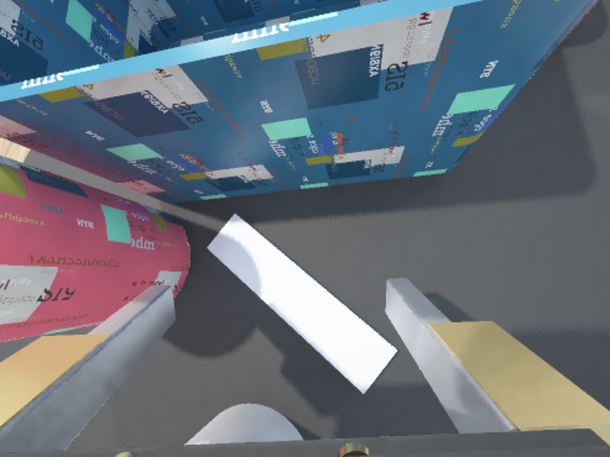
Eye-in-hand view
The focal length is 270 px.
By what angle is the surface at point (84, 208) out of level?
about 90°

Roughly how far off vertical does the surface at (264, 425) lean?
about 1°

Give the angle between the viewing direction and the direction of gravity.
about 15°

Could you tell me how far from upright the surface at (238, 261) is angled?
about 90°

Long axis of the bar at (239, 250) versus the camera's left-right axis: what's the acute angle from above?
about 40°

